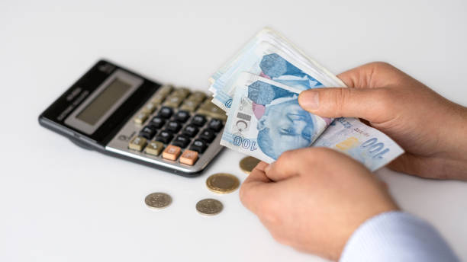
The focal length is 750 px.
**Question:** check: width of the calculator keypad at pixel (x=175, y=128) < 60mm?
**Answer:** nope

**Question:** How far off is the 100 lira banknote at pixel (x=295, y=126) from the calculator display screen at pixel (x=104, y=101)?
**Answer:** Going straight from the calculator display screen at pixel (x=104, y=101) to the 100 lira banknote at pixel (x=295, y=126) covers 169mm.

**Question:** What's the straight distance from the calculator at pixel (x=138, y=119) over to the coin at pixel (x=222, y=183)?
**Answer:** Going straight from the calculator at pixel (x=138, y=119) to the coin at pixel (x=222, y=183) covers 97mm.

